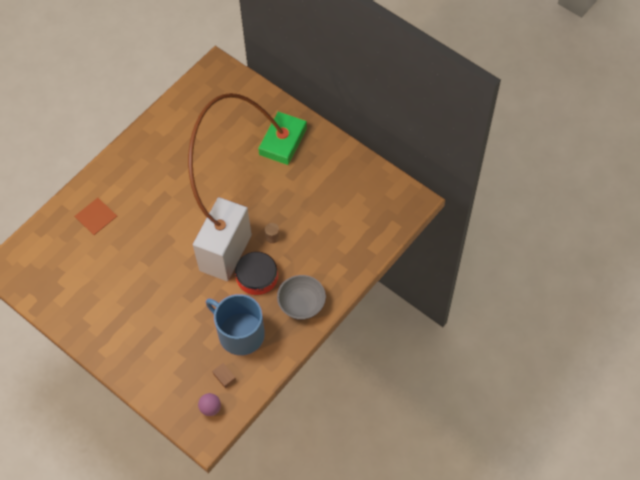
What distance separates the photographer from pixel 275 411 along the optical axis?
2933 mm

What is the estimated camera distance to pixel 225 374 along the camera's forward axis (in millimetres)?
2068

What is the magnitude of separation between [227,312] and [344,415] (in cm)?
90.9

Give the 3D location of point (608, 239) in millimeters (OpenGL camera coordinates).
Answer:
(844, 1, -3164)

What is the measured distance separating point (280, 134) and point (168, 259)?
360 mm

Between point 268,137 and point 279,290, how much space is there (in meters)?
0.361

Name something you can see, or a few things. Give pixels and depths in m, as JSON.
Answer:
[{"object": "can", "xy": [256, 273], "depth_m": 2.149}, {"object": "cylinder", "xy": [272, 233], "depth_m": 2.189}]

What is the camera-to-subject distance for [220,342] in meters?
2.106

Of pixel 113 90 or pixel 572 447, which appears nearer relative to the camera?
pixel 572 447

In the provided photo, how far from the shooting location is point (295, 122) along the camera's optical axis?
2.321 metres

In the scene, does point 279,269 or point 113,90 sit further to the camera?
point 113,90

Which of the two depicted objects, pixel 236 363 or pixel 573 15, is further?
pixel 573 15

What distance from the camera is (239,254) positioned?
7.189 ft

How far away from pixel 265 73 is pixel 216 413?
3.109 feet

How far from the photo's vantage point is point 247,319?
7.009 feet

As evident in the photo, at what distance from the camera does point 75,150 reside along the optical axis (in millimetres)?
3336

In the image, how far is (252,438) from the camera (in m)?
2.898

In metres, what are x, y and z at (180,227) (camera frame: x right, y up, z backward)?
(-0.289, 0.026, -2.240)
